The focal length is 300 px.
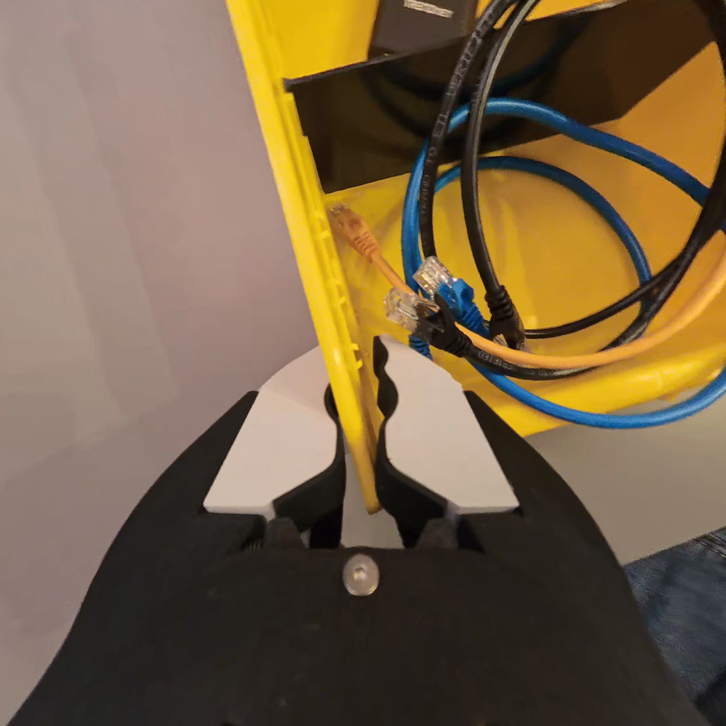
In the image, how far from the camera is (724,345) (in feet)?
0.44

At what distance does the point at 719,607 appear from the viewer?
0.20 meters

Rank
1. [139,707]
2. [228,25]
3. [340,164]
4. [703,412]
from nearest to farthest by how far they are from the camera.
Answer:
[139,707], [340,164], [228,25], [703,412]

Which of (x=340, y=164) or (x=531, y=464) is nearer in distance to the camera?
(x=531, y=464)

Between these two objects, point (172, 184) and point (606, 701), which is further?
point (172, 184)

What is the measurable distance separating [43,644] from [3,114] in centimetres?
30.8

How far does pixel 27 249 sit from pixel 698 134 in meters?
0.36

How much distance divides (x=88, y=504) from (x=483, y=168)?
0.30m

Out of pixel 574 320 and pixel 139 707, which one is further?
pixel 574 320

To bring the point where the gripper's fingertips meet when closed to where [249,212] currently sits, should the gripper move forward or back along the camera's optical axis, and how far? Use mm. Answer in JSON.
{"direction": "forward", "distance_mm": 35}

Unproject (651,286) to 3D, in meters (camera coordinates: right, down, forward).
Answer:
(0.129, -0.035, 0.137)

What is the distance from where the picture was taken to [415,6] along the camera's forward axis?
0.15 meters

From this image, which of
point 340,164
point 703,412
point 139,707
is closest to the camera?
point 139,707

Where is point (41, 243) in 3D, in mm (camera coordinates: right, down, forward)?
(-183, -68, 173)

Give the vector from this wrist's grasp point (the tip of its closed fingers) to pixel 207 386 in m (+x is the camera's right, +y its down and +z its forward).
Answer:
(-0.092, 0.024, 0.037)

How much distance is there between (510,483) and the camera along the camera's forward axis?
67mm

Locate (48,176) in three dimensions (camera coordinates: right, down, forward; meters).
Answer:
(-0.177, -0.105, 0.172)

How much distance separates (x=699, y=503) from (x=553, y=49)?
0.27m

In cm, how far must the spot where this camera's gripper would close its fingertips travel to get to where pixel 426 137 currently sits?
10.4

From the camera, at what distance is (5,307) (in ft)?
0.57

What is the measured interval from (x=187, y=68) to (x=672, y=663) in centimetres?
46.3

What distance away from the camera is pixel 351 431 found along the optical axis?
9.3cm

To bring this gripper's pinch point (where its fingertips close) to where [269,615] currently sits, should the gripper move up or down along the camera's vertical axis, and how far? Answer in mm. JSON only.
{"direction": "down", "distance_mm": 47}

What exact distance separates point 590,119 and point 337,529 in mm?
276

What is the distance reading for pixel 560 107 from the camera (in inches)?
6.03

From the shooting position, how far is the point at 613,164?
18.0cm

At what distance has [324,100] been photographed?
0.12 meters
